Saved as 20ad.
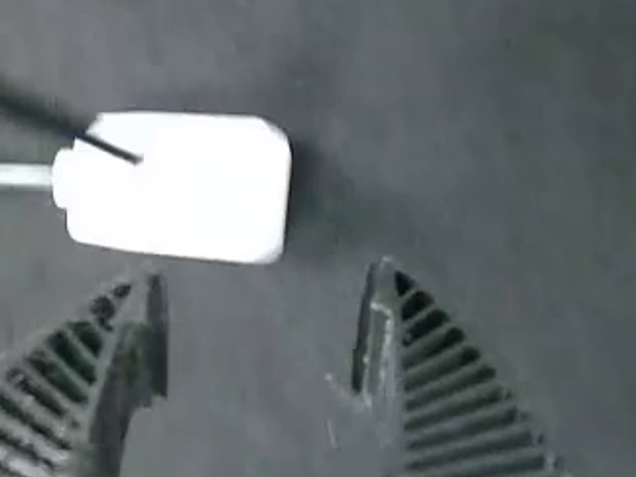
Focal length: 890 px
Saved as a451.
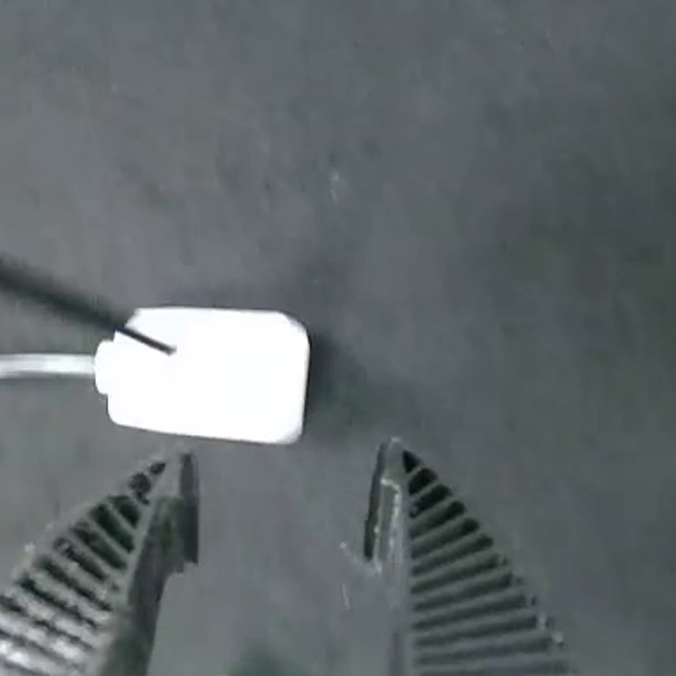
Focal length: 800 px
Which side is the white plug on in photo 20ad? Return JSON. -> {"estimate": "left"}
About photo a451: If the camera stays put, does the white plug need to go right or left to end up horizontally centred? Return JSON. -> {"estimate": "right"}
